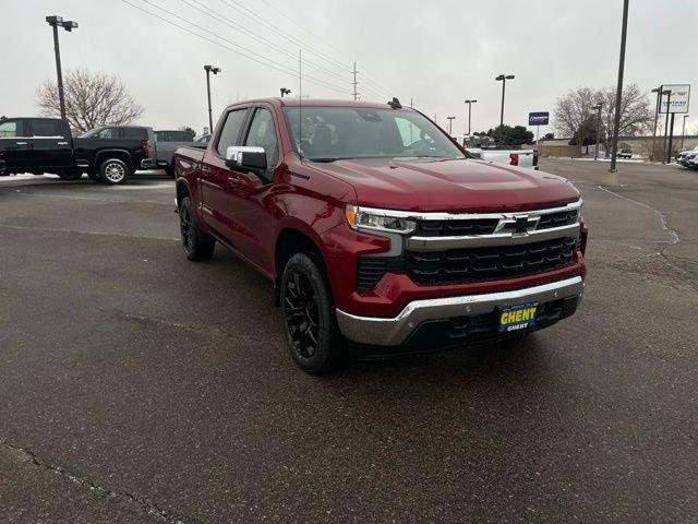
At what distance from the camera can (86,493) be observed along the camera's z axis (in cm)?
254

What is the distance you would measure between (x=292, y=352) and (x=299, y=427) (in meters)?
0.82

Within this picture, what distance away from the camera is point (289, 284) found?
3.84 meters

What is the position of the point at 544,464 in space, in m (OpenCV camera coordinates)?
(0.99, 1.02, 2.82)

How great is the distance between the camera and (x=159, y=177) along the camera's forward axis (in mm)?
21422

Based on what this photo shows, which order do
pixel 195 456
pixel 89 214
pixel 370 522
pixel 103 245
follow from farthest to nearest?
pixel 89 214 > pixel 103 245 > pixel 195 456 > pixel 370 522

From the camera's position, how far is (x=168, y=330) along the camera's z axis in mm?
4621

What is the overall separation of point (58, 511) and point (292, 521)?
3.36 feet

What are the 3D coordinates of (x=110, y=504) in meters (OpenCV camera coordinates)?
(-1.06, 1.08, 2.47)

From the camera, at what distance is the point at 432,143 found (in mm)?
4734

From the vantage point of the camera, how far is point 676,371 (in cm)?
390

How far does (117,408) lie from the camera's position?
3.31 m

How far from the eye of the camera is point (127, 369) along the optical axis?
3854 millimetres

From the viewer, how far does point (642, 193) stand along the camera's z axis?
652 inches

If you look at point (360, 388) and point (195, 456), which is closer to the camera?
point (195, 456)

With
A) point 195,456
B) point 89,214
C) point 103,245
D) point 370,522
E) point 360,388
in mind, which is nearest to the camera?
point 370,522

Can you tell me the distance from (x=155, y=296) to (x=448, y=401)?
3339 millimetres

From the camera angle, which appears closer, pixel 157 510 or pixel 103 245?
pixel 157 510

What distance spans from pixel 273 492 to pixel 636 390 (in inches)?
96.8

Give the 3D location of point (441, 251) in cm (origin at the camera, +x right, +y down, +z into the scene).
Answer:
(50, -6, 304)

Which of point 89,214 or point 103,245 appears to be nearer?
point 103,245

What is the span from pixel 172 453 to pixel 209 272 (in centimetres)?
377

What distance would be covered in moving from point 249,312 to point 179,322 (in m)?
0.62
